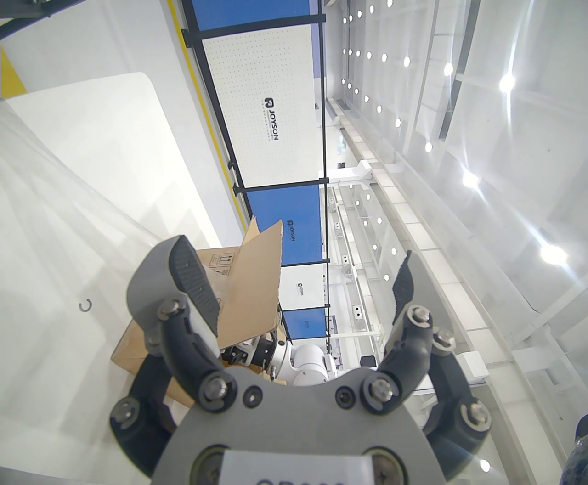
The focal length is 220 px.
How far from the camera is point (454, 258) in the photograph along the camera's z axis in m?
4.73

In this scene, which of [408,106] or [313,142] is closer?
[313,142]

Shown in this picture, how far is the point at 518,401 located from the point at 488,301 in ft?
5.58

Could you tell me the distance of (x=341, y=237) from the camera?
23.693 feet

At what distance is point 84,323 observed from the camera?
0.918 feet

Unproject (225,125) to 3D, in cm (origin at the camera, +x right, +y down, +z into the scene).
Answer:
(-80.0, -126.0, 230.8)

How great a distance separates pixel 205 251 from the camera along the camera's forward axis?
473 mm

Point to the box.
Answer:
[249, 294]

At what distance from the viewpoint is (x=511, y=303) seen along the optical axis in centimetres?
356.3

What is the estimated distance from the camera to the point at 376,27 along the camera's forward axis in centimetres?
618.2

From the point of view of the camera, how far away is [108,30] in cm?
101.1

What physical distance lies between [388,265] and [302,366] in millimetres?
6806

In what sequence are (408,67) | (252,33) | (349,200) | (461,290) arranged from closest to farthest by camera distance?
1. (252,33)
2. (461,290)
3. (408,67)
4. (349,200)

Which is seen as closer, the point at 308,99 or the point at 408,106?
the point at 308,99

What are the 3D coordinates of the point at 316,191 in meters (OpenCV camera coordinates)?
(0.223, -0.662, 2.861)

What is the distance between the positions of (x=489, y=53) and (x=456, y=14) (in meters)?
1.15

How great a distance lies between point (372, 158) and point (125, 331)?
7.82 metres

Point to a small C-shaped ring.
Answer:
(85, 305)

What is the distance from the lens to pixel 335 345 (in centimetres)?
618.4
